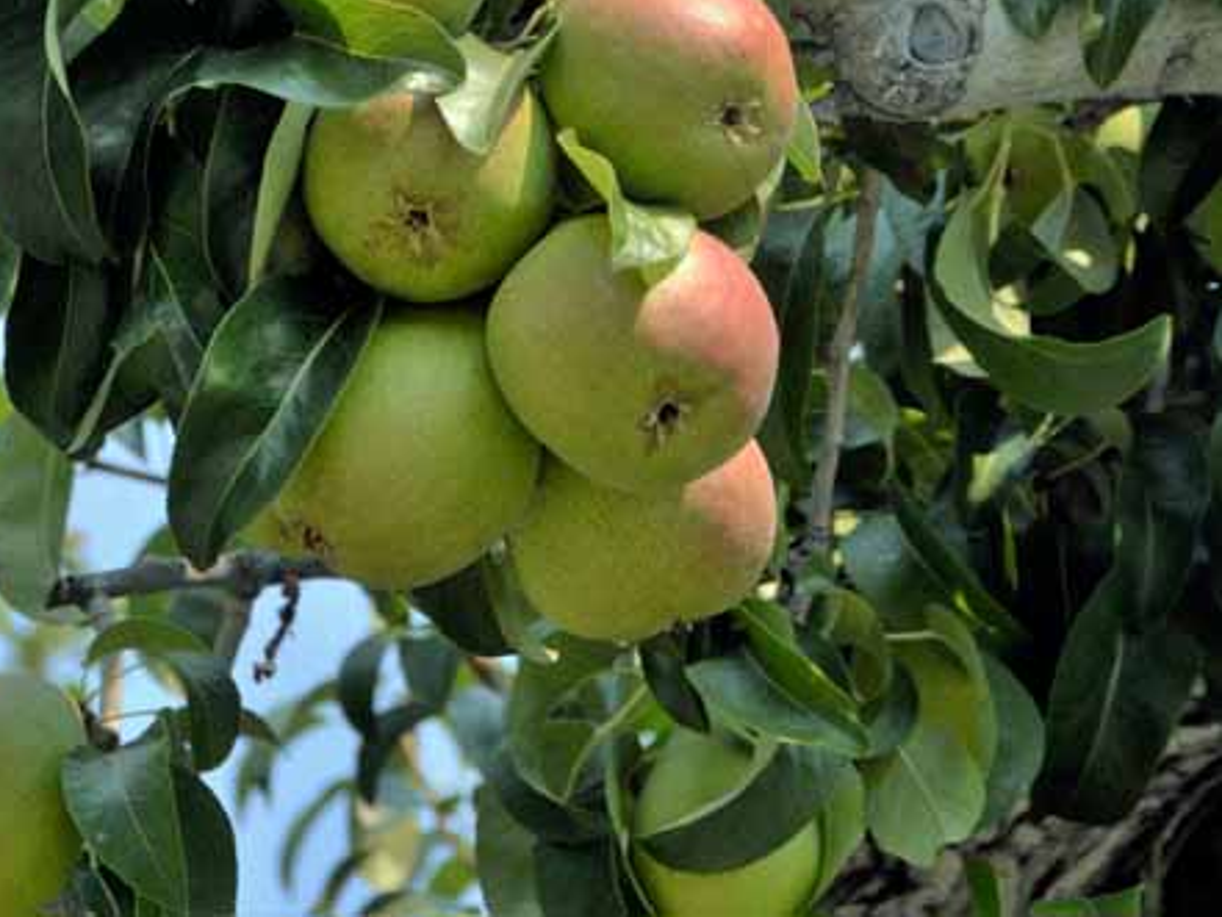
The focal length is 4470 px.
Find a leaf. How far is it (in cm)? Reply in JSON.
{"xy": [20, 101], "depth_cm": 116.0}
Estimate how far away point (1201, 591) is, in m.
1.562
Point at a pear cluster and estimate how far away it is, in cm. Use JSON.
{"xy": [536, 270], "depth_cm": 111.4}
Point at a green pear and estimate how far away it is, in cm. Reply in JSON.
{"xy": [411, 458], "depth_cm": 111.4}
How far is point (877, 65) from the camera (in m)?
1.438
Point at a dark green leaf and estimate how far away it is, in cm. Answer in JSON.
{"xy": [259, 408], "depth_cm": 110.6}
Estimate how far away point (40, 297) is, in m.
1.203
